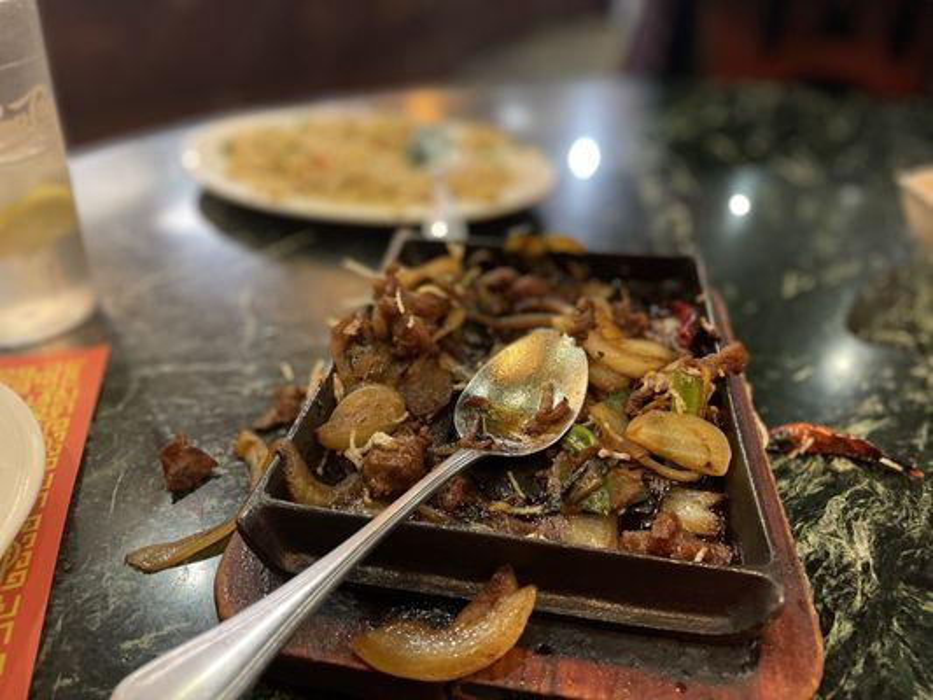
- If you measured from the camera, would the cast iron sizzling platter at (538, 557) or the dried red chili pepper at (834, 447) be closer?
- the cast iron sizzling platter
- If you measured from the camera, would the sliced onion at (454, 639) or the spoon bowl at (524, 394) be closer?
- the sliced onion
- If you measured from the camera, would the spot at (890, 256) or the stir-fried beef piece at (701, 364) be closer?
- the stir-fried beef piece at (701, 364)
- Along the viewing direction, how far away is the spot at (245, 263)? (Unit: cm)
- roughly 65.2 cm
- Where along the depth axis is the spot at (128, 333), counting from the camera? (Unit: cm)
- roughly 57.3 cm
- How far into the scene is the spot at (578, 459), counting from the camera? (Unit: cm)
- roughly 42.1 cm
